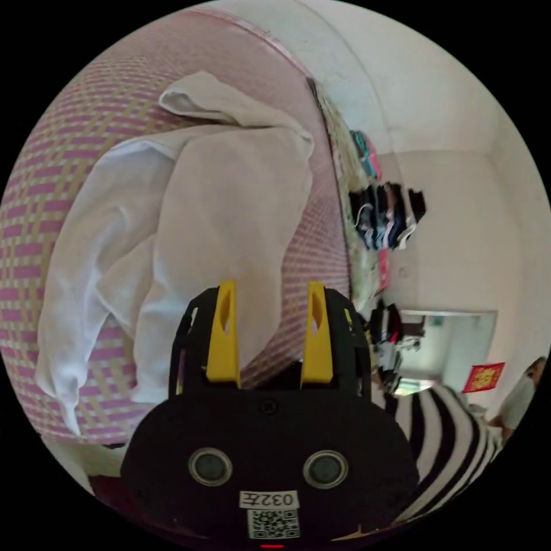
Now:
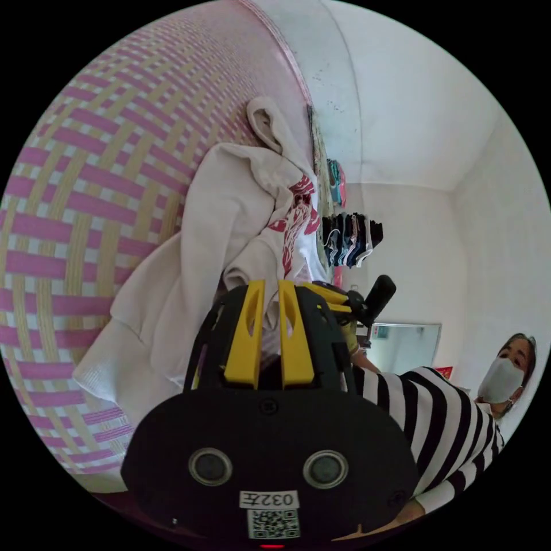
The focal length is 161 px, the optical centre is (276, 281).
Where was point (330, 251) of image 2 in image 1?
[364, 231]
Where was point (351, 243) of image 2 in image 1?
[387, 219]
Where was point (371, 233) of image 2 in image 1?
[411, 206]
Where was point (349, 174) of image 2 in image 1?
[378, 143]
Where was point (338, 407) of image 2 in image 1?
on the gripper
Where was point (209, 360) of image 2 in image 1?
on the gripper
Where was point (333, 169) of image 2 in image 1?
[358, 140]
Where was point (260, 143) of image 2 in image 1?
[199, 122]
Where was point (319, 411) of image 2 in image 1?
on the gripper
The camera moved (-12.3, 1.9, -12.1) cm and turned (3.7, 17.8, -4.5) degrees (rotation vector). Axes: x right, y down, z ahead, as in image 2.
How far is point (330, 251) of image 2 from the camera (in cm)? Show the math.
In image 1: (364, 231)
Lens distortion: too large to triangulate
Depth by eye ~ 99.7 cm
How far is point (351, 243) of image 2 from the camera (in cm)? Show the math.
In image 1: (387, 219)
Lens distortion: too large to triangulate
Depth by eye ~ 90.1 cm
